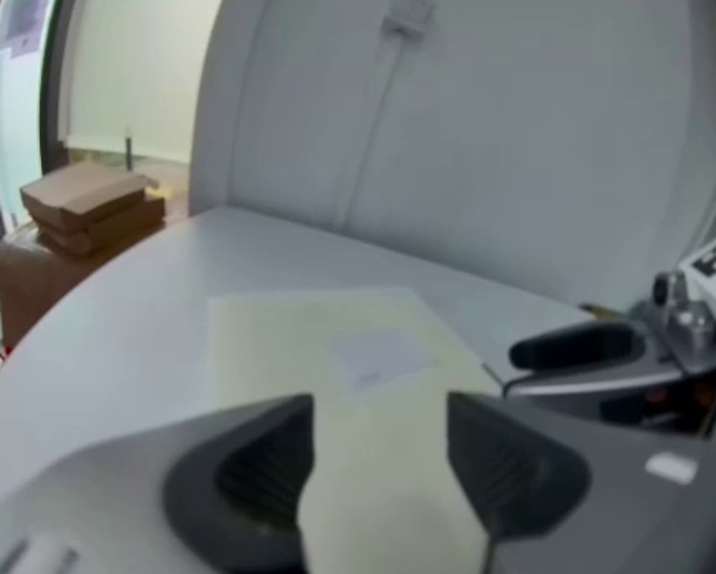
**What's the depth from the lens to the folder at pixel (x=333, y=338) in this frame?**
0.227 m.

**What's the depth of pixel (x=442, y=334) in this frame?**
0.268 m.

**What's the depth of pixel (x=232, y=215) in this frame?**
0.504 m.

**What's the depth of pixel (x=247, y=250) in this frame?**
0.411 m.

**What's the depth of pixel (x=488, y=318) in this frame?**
0.445 m.

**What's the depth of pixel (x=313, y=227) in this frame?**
0.591 m.

